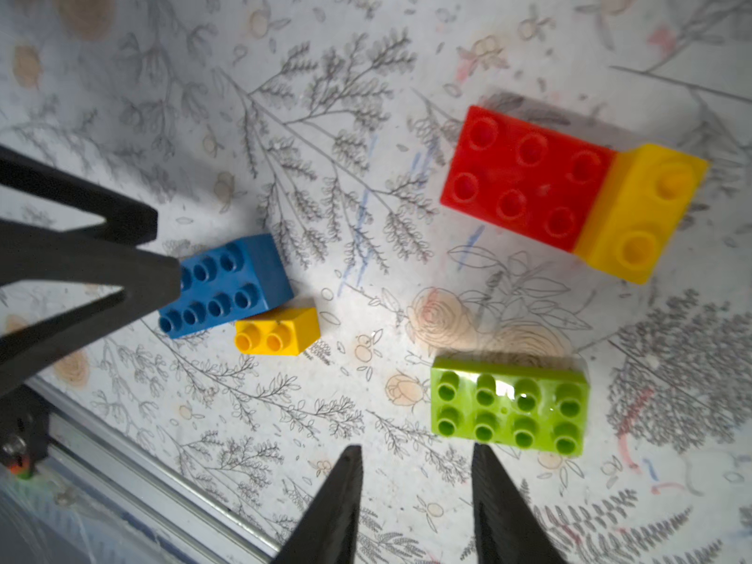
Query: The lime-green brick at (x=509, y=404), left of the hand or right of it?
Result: That's right.
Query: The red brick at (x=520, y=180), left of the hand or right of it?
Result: That's right.
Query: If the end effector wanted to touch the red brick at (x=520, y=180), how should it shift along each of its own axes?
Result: You'd move 3.4 centimeters right, 6.9 centimeters up and 4.5 centimeters forward.
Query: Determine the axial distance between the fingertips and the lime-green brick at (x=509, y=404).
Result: 3.5 centimeters or so.
